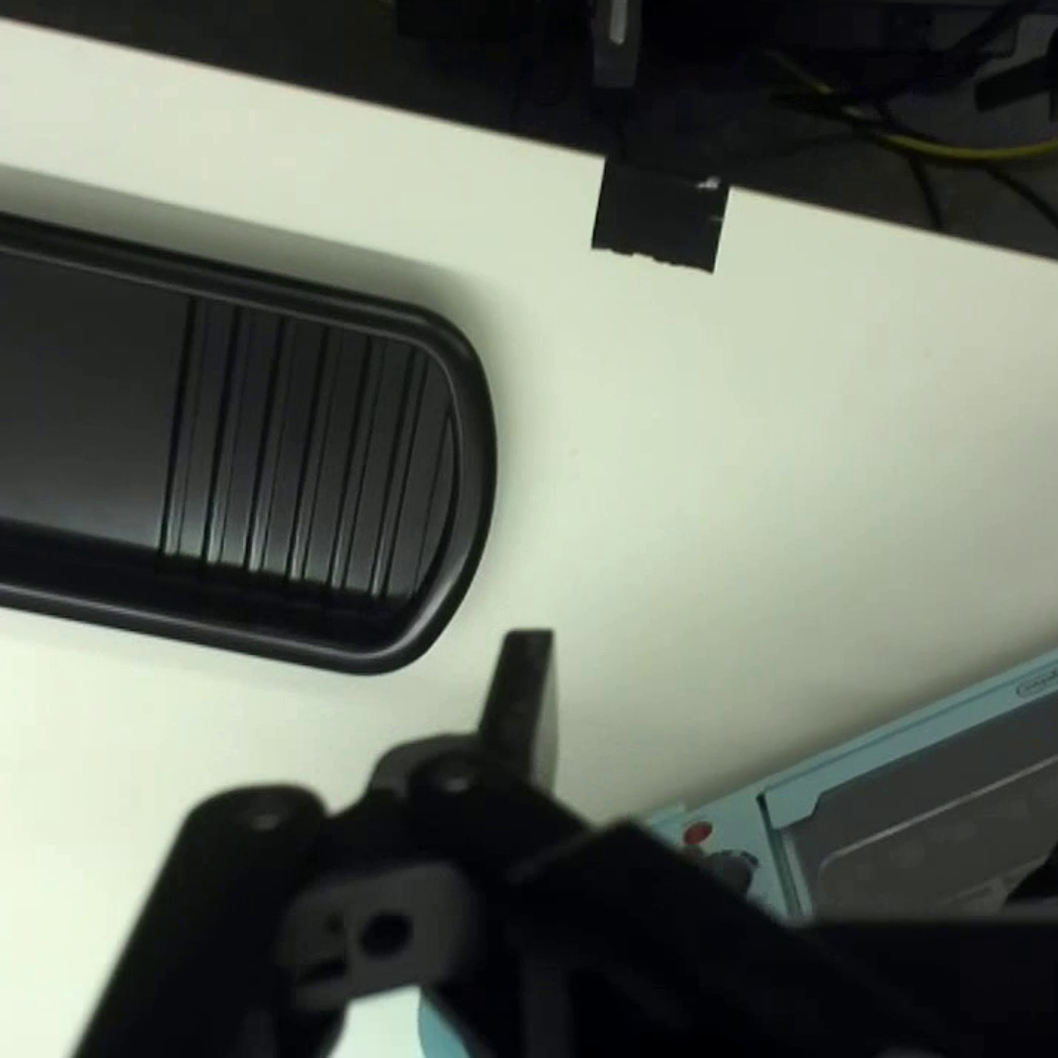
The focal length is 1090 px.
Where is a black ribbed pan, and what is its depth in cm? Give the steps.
Location: (157, 440)
Endpoints: (108, 624), (191, 258)
Size in pixels = √((191 - 108)² + (624 - 258)²) = 375 px
Actual size ≈ 14.8 cm
Distance from the camera = focal length × actual size / size in pixels = 1090 × 14.8 / 375 = 43.0 cm
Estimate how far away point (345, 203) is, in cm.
42.0
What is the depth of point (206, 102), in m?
0.41
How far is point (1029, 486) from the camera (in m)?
0.45
